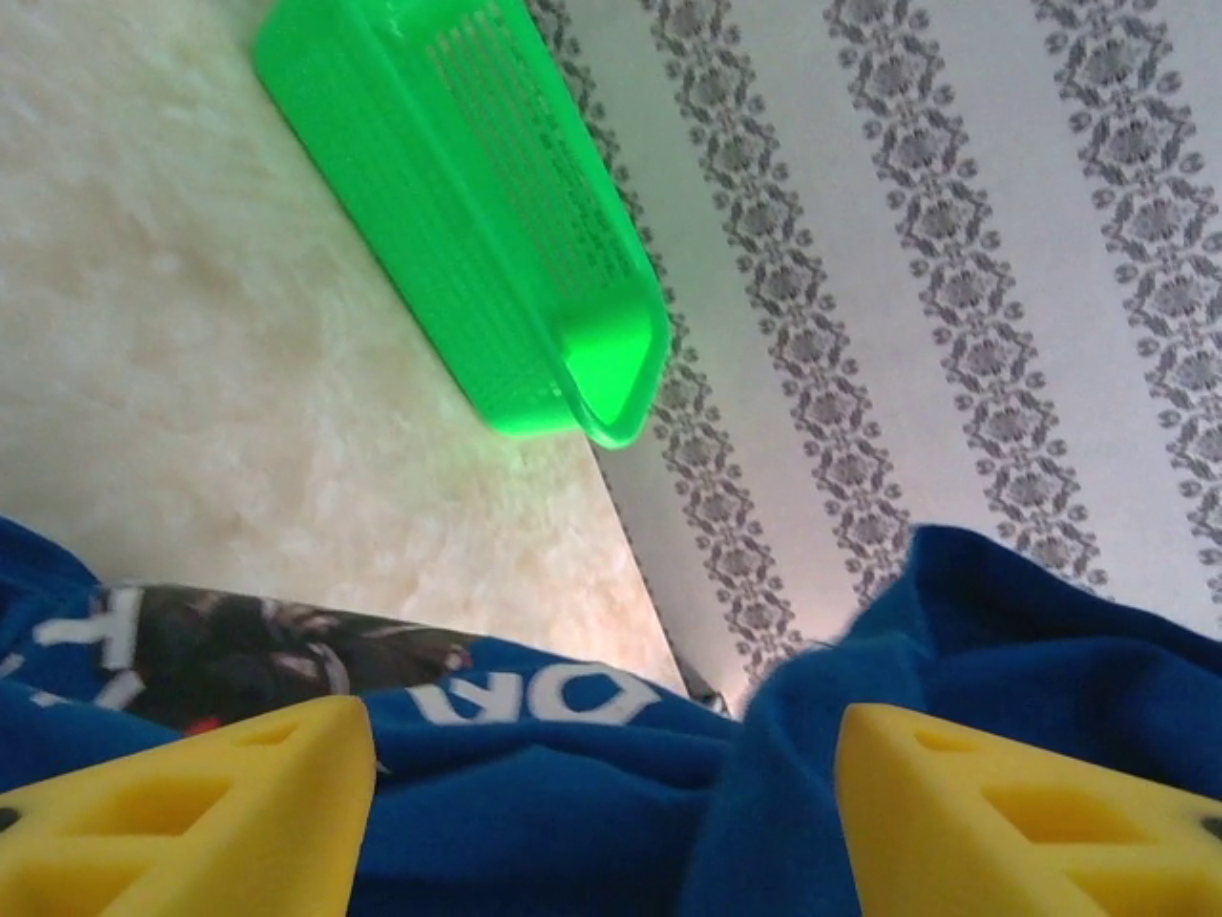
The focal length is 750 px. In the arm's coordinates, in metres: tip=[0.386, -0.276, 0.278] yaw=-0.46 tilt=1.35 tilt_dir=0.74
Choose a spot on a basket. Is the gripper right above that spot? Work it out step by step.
Basket: pixel (478, 211)
Spot straight below the gripper: left of the image
Error right in the image: about 0.087 m
Error up in the image: about 0.352 m
Image right, in the arm's axes = (cos(yaw), sin(yaw)) = (cos(-0.46), sin(-0.46)) = (0.896, -0.444)
Image up, in the arm's axes = (-sin(yaw), cos(yaw)) = (0.444, 0.896)
Move = error right * image right + error up * image up = 0.087 * (0.896, -0.444) + 0.352 * (0.444, 0.896) = (0.234, 0.277) m
New position = tip + move = (0.386, -0.276) + (0.234, 0.277) = (0.620, 0.001) m
Length of the move = sqrt(0.234^2 + 0.277^2) = 0.363 m
Lined up (within 0.02 m)? 0.363 >= 0.02, so no
